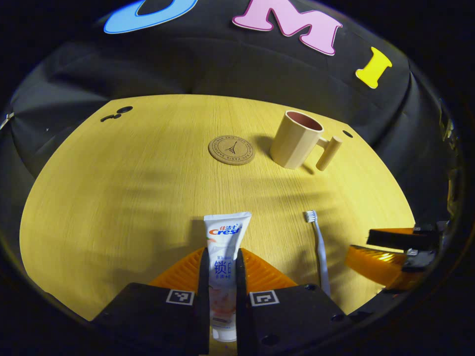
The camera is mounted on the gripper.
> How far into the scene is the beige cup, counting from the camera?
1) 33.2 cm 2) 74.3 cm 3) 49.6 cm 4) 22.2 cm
4
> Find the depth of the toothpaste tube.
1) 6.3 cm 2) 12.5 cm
2
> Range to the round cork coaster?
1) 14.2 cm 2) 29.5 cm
2
